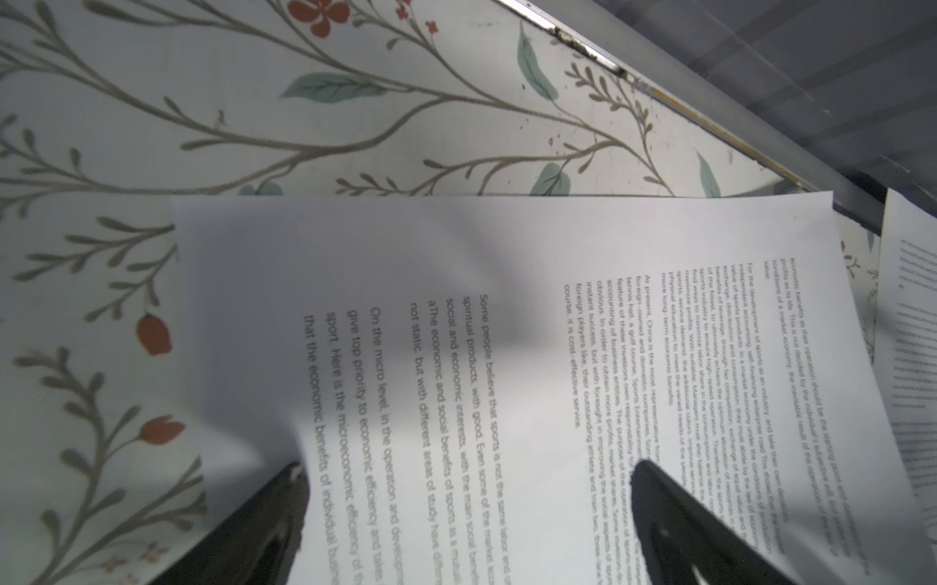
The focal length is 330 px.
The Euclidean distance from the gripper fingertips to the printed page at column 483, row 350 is 4.1 cm.
